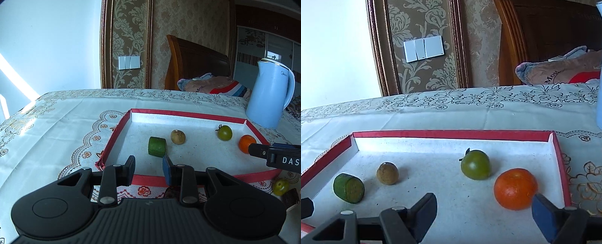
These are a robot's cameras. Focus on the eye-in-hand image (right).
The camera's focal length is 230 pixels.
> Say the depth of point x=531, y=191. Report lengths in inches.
7.9
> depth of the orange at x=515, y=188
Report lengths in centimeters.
20.3
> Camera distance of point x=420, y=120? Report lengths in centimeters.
46.4
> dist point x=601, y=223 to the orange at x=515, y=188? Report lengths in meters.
0.135
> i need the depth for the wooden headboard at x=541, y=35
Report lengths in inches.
47.1
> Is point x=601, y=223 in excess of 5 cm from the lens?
Yes
